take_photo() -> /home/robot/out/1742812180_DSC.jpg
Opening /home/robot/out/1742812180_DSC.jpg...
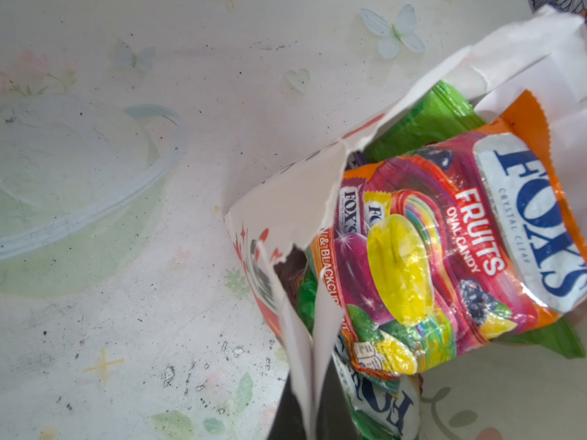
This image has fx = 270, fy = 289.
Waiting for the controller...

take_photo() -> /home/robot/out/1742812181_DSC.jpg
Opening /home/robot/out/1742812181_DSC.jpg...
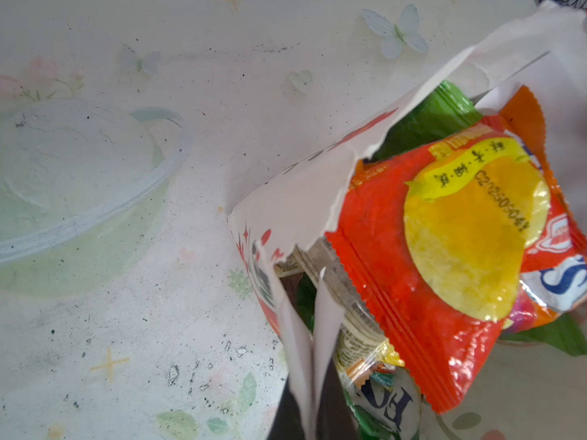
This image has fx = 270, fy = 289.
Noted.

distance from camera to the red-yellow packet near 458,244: 9.2 centimetres.
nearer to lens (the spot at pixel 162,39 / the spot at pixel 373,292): The spot at pixel 373,292.
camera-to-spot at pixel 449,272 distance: 9.1 centimetres.
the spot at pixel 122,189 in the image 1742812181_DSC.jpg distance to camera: 30.7 centimetres.
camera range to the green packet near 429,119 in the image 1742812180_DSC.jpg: 16.6 centimetres.
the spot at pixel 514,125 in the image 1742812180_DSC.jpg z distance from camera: 13.5 centimetres.
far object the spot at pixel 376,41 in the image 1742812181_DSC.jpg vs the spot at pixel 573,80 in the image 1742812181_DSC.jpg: The spot at pixel 376,41 in the image 1742812181_DSC.jpg.
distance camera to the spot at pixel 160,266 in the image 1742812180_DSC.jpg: 30.2 centimetres.
